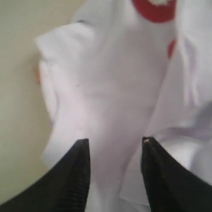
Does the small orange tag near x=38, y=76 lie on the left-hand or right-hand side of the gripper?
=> Left.
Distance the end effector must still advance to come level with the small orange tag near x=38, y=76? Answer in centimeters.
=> ~13.4 cm.
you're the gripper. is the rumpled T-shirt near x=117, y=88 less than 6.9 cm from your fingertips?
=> No.
